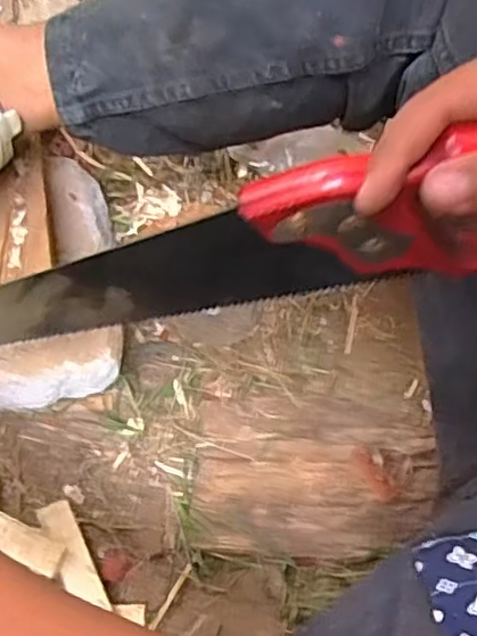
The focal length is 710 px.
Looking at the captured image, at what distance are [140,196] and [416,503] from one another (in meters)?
0.388

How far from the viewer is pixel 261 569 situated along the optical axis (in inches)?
22.42

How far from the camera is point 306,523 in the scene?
58.3 centimetres

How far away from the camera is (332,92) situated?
0.472 metres

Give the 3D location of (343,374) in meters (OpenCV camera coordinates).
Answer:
(0.096, 0.054, 0.660)

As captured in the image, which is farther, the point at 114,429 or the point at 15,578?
the point at 114,429

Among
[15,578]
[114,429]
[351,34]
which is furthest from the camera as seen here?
[114,429]

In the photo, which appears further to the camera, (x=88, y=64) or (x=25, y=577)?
(x=88, y=64)

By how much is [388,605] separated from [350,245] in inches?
6.50

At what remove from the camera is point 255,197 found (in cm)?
29.9

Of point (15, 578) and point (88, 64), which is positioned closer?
point (15, 578)

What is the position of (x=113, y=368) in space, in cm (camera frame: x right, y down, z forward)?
(-9.8, 4.0, 54.6)

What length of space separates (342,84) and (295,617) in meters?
0.392

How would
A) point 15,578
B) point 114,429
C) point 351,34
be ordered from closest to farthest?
point 15,578, point 351,34, point 114,429

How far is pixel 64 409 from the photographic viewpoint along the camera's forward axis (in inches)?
23.83

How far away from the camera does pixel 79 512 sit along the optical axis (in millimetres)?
581

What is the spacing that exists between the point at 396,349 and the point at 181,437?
8.98 inches

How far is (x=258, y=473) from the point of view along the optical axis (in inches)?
23.44

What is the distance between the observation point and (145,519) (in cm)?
58.7

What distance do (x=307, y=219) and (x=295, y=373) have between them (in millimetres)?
357

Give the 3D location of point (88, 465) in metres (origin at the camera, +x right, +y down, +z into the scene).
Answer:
(-0.129, 0.127, 0.591)

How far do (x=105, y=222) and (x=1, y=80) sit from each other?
18.8 centimetres

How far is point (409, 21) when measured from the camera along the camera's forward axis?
17.30 inches
